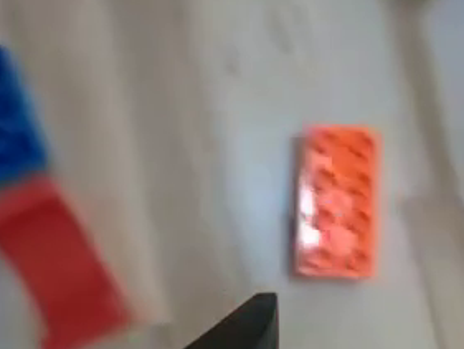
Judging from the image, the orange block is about 6.5 cm long.
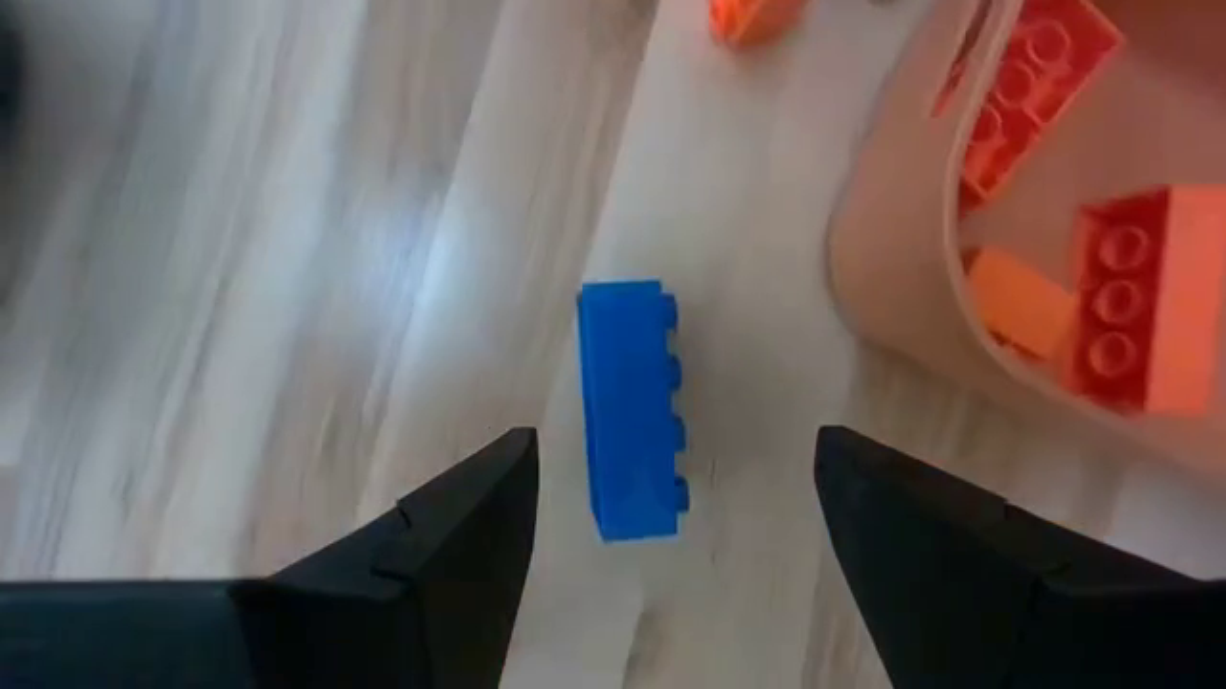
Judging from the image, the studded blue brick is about 6.6 cm long.
